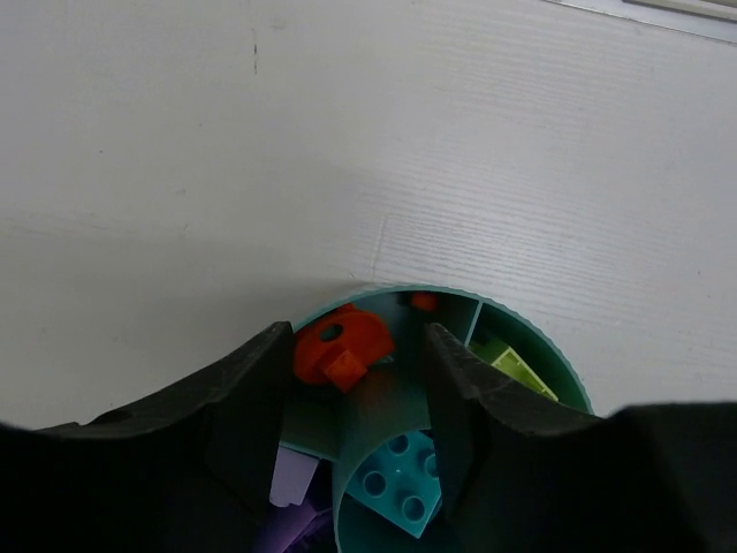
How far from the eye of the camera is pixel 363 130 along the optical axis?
25.5 centimetres

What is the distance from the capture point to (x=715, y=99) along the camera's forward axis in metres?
0.28

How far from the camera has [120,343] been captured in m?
0.24

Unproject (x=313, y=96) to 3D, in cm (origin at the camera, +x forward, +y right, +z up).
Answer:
(25.2, -3.3, 10.5)

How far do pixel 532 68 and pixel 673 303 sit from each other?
0.17 meters

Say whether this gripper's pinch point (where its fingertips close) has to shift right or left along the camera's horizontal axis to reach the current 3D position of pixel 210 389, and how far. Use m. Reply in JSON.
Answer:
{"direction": "left", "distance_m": 0.026}

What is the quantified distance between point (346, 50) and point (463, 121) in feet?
0.26

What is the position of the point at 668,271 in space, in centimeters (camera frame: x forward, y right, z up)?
(27.8, 18.5, 0.7)

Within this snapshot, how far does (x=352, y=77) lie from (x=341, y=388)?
0.17 m

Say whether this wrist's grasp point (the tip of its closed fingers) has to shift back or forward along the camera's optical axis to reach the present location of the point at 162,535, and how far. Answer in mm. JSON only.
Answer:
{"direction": "back", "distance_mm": 82}

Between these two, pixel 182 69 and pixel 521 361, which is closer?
pixel 521 361

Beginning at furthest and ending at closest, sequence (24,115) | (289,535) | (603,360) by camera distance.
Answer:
(603,360)
(24,115)
(289,535)

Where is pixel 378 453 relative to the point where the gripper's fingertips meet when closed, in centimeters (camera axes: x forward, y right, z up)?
(0.8, 0.8, -4.4)

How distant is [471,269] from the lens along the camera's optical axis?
0.27 meters

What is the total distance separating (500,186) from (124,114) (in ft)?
0.70

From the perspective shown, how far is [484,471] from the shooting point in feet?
0.24

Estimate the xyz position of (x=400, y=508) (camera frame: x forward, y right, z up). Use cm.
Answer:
(15.5, 1.0, -7.8)

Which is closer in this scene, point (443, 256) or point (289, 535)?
point (289, 535)

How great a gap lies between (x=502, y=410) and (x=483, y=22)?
25.8cm

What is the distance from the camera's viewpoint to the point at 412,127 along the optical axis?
0.847 feet

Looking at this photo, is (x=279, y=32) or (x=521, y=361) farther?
(x=279, y=32)

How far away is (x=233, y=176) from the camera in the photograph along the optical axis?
24.8 cm

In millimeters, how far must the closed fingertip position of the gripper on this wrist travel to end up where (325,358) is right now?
67

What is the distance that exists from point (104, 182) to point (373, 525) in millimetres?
218

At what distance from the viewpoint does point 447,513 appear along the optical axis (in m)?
0.11

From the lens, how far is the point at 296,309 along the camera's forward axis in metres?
0.25

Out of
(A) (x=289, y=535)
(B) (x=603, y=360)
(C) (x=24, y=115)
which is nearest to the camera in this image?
(A) (x=289, y=535)
